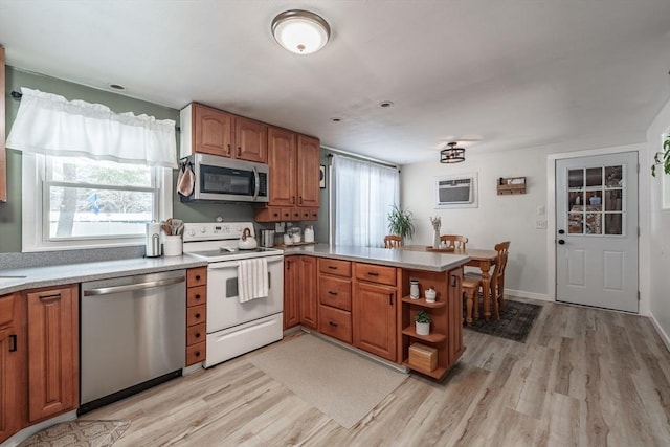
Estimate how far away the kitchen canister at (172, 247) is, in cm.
263.5
